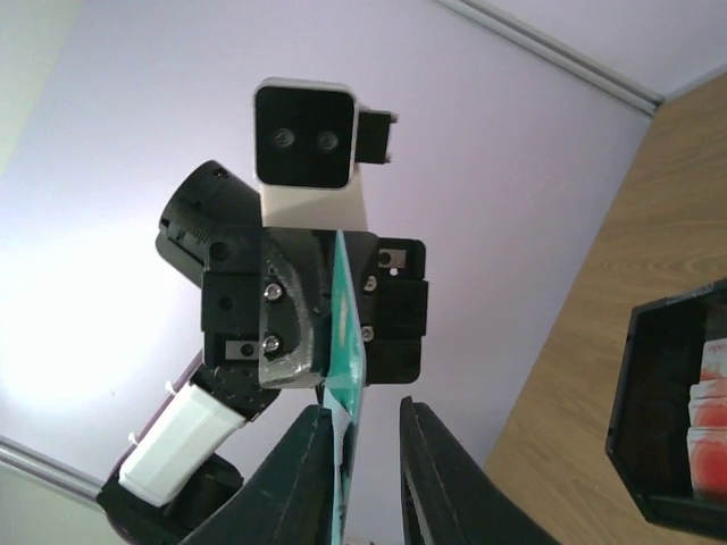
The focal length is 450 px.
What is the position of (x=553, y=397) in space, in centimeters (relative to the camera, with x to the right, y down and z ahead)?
(26.8, 17.6, 62.9)

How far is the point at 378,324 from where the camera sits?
0.199 metres

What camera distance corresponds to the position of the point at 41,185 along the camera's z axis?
0.736 metres

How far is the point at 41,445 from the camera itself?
0.754 metres

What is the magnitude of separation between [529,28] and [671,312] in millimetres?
559

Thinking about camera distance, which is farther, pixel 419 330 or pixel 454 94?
pixel 454 94

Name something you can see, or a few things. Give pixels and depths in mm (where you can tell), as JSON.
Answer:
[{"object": "teal card", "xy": [343, 353]}, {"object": "black bin wall", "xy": [653, 397], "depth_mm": 395}]

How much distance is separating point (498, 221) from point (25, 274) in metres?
0.805

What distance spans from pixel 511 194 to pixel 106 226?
2.260 ft

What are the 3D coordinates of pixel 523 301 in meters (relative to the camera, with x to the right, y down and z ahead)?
(0.271, 0.047, 0.763)

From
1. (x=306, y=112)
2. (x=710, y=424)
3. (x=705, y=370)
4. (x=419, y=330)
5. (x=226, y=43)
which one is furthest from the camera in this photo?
(x=226, y=43)

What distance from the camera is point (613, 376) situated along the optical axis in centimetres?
52.9

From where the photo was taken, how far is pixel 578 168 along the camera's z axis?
76.2 centimetres

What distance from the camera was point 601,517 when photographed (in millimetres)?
448

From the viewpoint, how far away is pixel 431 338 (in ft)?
2.517

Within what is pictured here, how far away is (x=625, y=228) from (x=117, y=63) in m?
0.850

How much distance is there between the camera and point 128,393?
0.752 m

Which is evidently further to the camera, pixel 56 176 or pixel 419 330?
pixel 56 176
